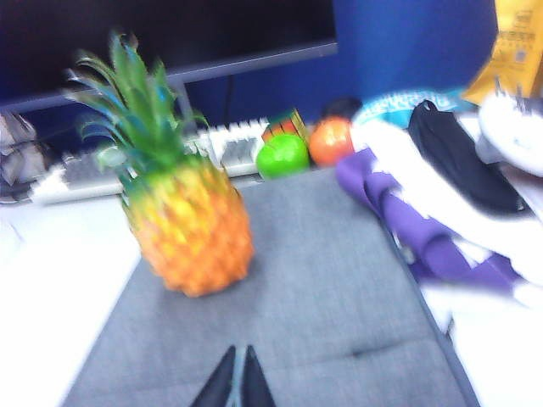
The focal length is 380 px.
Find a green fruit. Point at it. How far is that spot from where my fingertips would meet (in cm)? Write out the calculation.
Where the fingertips would meet: pixel (240, 352), depth ~ 9.6 cm
Green fruit: pixel (283, 156), depth ~ 54.0 cm
Forward = object depth - fingertip depth = 54.0 - 9.6 = 44.4 cm
Right of the fingertips ~ 1.9 cm
Down from the fingertips ~ -10.1 cm
Total distance = sqrt(forward**2 + right**2 + down**2) = sqrt(44.4**2 + 1.9**2 + (-10.1)**2) = 45.6 cm
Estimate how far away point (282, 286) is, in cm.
34.9
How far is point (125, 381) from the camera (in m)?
0.29
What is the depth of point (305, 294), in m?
0.33
